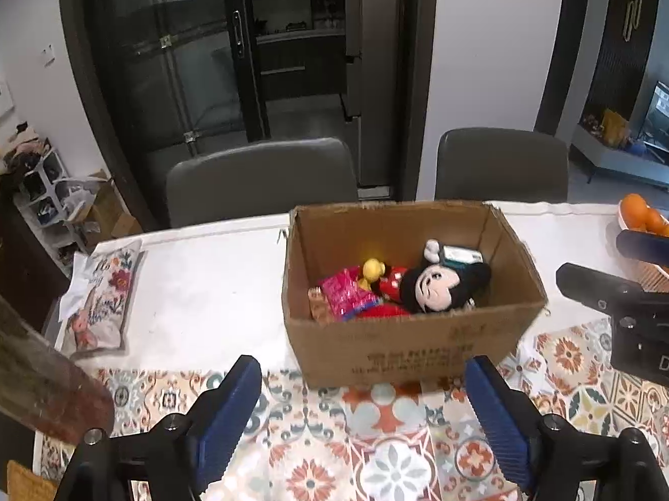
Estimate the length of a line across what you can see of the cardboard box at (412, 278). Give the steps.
Physical size ≈ 19.4 cm
Endpoints: (408, 203), (419, 378)
Apparent size = √((419 − 408)² + (378 − 203)²) = 175 px
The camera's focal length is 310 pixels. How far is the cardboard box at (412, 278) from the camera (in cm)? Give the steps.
Distance from the camera = focal length × physical size / apparent size = 310 × 19.4 / 175 = 34.4 cm
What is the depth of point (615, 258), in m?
0.494
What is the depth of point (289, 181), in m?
0.544
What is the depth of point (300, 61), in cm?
245.2
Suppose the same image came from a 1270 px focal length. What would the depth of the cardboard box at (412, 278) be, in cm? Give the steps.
Distance from the camera = focal length × physical size / apparent size = 1270 × 19.4 / 175 = 140.8 cm
